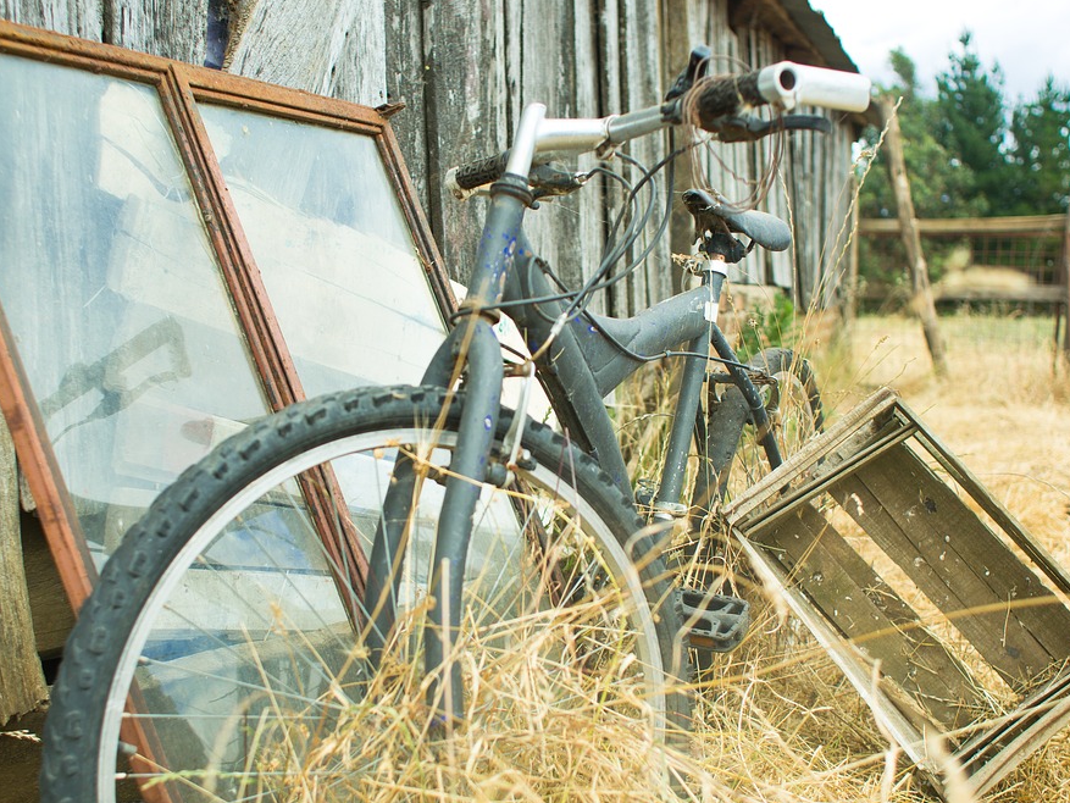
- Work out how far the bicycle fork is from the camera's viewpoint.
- The depth is 1.08 m.
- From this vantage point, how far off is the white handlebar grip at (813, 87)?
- Maybe 1.11 m.
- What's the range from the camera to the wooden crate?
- It's about 1.59 m away.
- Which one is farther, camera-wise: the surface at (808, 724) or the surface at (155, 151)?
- Probably the surface at (808, 724).
